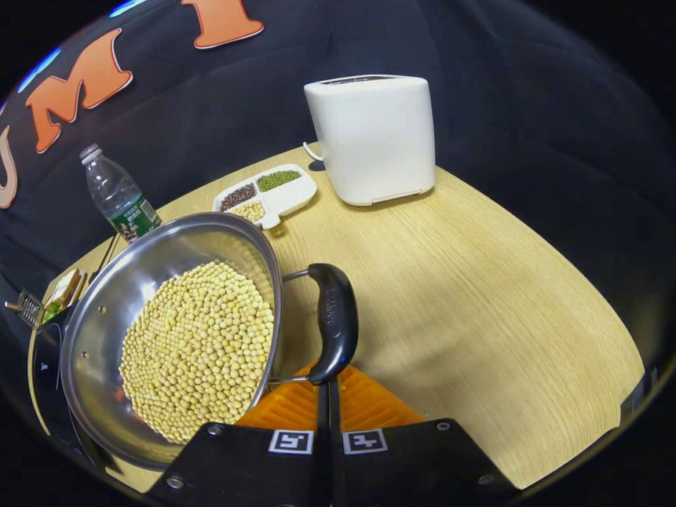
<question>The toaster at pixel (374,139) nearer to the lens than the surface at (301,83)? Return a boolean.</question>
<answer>true</answer>
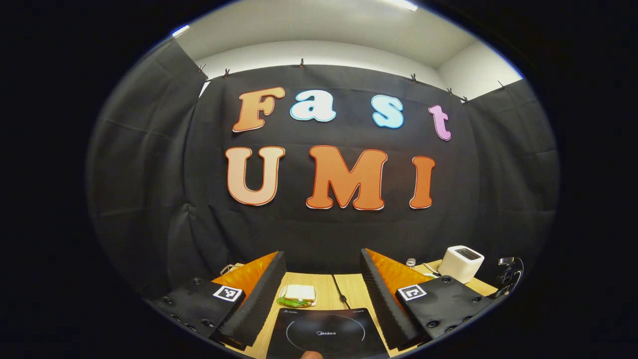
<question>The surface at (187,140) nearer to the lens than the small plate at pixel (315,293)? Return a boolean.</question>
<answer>false</answer>
